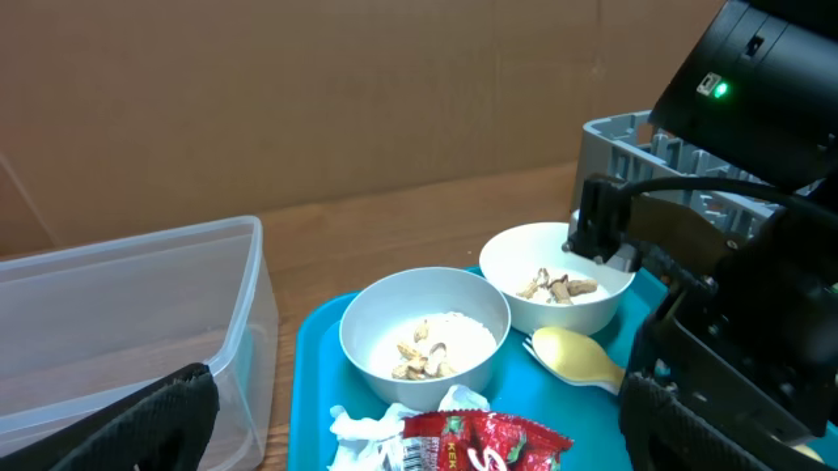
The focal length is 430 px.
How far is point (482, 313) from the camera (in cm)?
33.4
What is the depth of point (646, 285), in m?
0.358
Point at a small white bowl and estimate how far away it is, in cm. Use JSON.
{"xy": [521, 250], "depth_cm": 38.8}
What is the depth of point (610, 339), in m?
0.323
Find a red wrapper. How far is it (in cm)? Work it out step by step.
Pixel: (464, 440)
Opposite edges: (402, 440), (570, 440)
Apparent span = 570 - 402 = 168 px
Physical span ~ 7.9 cm
Distance from the camera = focal length * physical span / apparent span = 430 * 7.9 / 168 = 20.2 cm
